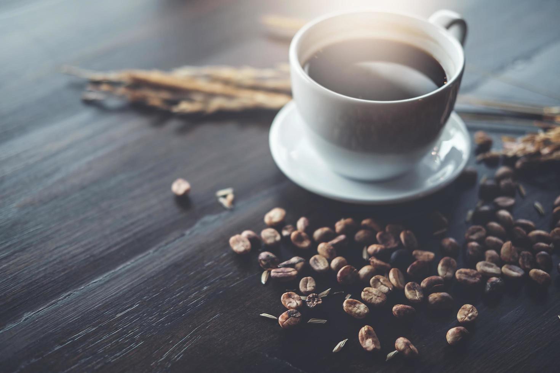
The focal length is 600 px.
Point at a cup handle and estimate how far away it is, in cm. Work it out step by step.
Pixel: (450, 22)
Edges: (435, 12), (466, 34)
Size in pixels = sqrt((466 - 435)**2 + (34 - 12)**2) = 38 px
Physical size ~ 2.4 cm
Distance from the camera = focal length * physical size / size in pixels = 600 * 2.4 / 38 = 37.9 cm
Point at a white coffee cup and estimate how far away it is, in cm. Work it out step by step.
Pixel: (377, 121)
Edges: (326, 163), (442, 10)
Size in pixels = sqrt((442 - 326)**2 + (163 - 10)**2) = 192 px
Physical size ~ 10.9 cm
Distance from the camera = focal length * physical size / size in pixels = 600 * 10.9 / 192 = 34.1 cm
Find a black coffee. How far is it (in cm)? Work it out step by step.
Pixel: (375, 70)
Edges: (303, 64), (444, 74)
Size in pixels = sqrt((444 - 303)**2 + (74 - 64)**2) = 141 px
Physical size ~ 8.6 cm
Distance from the camera = focal length * physical size / size in pixels = 600 * 8.6 / 141 = 36.6 cm
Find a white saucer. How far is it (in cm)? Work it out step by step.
Pixel: (366, 191)
Edges: (272, 156), (462, 169)
Size in pixels = sqrt((462 - 272)**2 + (169 - 156)**2) = 190 px
Physical size ~ 11.8 cm
Distance from the camera = focal length * physical size / size in pixels = 600 * 11.8 / 190 = 37.3 cm
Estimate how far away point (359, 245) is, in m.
0.35
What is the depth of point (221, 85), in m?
0.44
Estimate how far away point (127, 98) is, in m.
0.44
